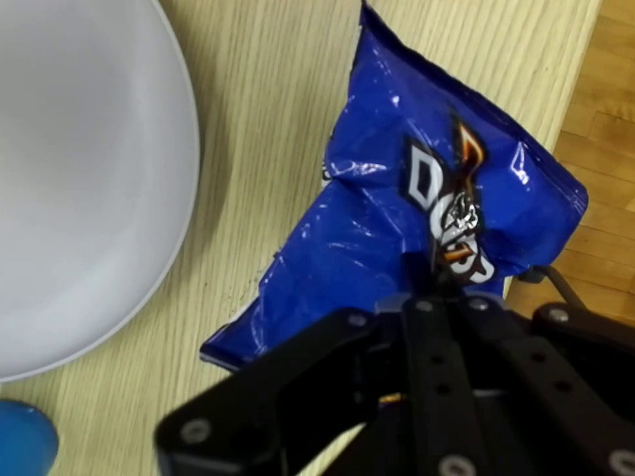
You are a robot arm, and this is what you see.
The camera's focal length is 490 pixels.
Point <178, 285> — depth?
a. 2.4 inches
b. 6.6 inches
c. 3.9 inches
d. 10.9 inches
d. 10.9 inches
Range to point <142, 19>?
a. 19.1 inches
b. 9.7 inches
b. 9.7 inches
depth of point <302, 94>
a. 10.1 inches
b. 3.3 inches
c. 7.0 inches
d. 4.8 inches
a. 10.1 inches
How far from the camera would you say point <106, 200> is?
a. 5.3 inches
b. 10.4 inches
b. 10.4 inches
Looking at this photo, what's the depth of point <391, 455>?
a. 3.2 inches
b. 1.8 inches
a. 3.2 inches
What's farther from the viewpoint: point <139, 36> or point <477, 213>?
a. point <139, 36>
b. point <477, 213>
a. point <139, 36>
